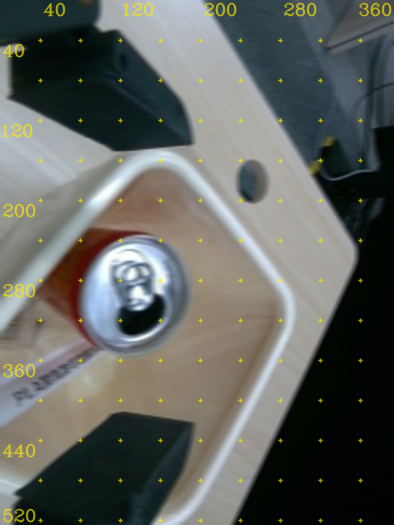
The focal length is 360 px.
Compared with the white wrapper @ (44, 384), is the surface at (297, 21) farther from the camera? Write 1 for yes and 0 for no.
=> 1
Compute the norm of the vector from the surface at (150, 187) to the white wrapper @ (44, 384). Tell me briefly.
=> I get 4.3 inches.
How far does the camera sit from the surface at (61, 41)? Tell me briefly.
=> Roughly 2.5 inches.
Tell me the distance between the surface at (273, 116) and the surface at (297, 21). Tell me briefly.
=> Somewhere around 49.5 inches.
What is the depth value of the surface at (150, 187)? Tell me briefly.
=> Estimated at 7.5 inches.
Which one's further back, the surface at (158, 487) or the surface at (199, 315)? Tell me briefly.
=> The surface at (199, 315) is deeper.
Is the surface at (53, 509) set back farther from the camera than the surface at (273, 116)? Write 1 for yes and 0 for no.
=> 0
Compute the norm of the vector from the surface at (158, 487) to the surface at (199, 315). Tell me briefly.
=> roughly 8.2 inches
